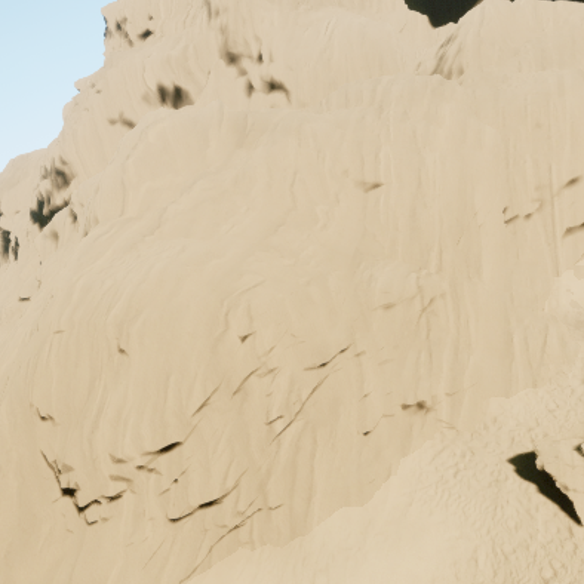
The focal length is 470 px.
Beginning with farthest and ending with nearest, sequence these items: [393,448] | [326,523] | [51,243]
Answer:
1. [51,243]
2. [393,448]
3. [326,523]

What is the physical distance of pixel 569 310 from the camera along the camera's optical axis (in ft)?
88.1

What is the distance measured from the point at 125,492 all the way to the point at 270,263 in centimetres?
1050

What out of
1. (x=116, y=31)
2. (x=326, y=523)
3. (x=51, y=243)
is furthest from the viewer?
(x=116, y=31)

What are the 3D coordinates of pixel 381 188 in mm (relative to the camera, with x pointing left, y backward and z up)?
(-4535, -26103, 5438)

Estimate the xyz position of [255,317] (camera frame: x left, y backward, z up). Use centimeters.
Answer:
(143, -1732, -96)

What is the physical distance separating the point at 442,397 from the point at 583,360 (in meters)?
6.92

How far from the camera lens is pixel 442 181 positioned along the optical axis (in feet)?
82.9

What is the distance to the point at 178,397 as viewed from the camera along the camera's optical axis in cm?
1525

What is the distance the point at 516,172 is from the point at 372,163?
8.77m

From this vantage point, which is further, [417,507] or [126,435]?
[417,507]

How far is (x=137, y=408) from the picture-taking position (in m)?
15.1

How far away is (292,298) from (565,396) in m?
12.8

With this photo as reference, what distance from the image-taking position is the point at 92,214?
73.5ft

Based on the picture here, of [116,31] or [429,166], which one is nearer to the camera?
[429,166]

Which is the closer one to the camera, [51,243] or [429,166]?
[429,166]

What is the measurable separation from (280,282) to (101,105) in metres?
29.6

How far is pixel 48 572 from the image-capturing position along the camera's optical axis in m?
15.8

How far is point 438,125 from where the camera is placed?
90.5 ft

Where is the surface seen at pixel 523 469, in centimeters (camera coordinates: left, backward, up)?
(-863, -1937, -676)

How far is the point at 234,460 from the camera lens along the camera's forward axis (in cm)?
1667

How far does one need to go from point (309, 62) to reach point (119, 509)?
3196 cm

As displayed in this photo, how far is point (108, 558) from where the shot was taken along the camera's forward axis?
51.4 feet
